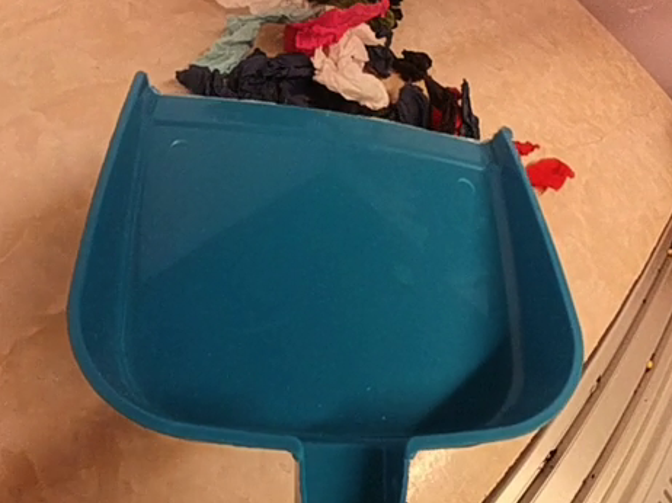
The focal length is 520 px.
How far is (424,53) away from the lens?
13.64 inches

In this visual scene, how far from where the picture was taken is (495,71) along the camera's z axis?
1.291 feet

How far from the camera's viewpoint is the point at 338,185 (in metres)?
0.146

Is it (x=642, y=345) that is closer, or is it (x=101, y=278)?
(x=101, y=278)

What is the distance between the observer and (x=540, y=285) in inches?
5.12

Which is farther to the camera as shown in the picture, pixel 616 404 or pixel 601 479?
pixel 616 404

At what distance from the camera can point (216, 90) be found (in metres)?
0.263

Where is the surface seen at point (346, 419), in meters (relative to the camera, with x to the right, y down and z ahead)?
(0.002, 0.038, 0.112)

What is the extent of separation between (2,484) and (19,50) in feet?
0.784

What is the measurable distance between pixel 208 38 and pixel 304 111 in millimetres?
185

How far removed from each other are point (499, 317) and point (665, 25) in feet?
2.129

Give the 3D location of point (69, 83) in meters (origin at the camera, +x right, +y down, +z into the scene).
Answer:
(-0.149, -0.096, 0.252)

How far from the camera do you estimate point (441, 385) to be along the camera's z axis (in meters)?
0.121

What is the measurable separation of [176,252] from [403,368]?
2.50 inches

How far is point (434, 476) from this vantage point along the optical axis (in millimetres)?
221

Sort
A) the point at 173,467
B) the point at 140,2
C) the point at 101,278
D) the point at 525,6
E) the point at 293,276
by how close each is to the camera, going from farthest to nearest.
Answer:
the point at 525,6
the point at 140,2
the point at 173,467
the point at 293,276
the point at 101,278

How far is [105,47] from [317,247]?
22.8 cm

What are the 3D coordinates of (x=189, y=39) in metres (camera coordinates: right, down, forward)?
(-0.091, -0.133, 0.296)

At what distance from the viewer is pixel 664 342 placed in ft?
1.052

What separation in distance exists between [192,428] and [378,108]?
0.244m

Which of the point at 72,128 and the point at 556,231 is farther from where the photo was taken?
the point at 556,231

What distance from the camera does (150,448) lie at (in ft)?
0.614

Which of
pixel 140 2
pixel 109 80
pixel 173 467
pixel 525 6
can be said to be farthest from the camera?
pixel 525 6
